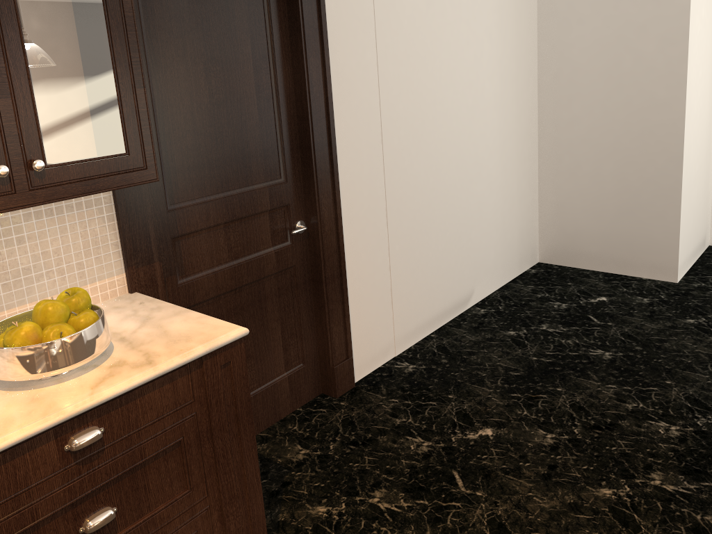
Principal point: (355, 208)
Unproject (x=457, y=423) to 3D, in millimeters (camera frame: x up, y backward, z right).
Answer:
(-1000, -2857, 474)

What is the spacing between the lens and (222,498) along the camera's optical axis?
6.07ft

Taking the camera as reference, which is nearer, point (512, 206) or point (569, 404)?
point (569, 404)

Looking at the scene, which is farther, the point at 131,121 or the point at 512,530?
the point at 512,530

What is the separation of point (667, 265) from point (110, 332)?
12.8ft

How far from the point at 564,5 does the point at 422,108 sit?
1.70 metres

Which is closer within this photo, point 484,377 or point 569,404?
point 569,404

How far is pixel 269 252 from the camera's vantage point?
285 centimetres

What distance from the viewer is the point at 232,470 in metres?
1.87

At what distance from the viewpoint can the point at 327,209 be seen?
299cm

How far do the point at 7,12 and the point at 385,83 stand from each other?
201 centimetres

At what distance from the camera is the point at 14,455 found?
1.38m

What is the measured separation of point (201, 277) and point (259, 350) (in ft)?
1.70

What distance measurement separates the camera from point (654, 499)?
229cm

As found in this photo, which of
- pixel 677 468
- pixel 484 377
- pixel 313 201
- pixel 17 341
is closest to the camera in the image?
pixel 17 341

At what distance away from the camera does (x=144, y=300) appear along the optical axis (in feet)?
7.01

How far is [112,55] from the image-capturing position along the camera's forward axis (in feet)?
5.87

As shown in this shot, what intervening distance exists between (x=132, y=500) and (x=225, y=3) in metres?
1.87

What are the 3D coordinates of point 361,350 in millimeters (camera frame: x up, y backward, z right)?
(-767, -3322, 32)

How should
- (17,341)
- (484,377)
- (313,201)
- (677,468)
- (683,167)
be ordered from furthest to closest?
(683,167) → (484,377) → (313,201) → (677,468) → (17,341)

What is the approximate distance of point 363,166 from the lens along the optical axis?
320cm

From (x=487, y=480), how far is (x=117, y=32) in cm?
212

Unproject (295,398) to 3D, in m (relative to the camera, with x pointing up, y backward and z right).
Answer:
(-0.95, -3.06, -0.30)
